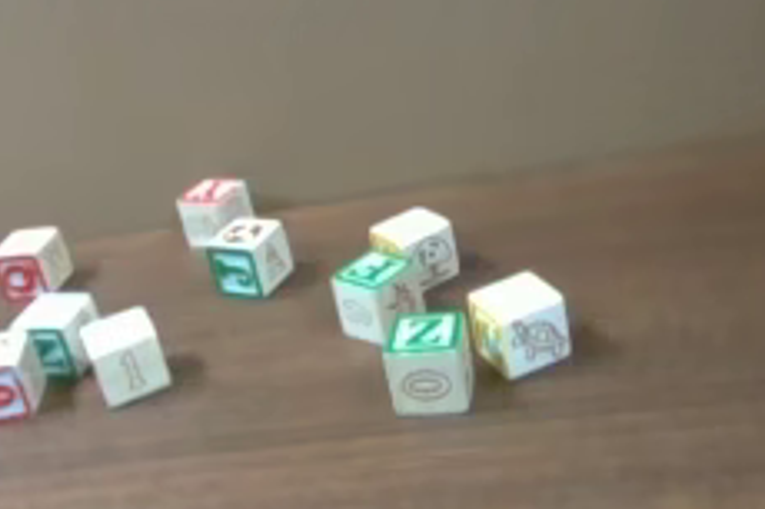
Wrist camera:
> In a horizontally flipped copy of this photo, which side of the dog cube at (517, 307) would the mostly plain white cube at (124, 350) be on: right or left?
right
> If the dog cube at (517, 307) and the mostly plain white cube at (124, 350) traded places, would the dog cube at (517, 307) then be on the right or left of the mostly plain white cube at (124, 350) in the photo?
left
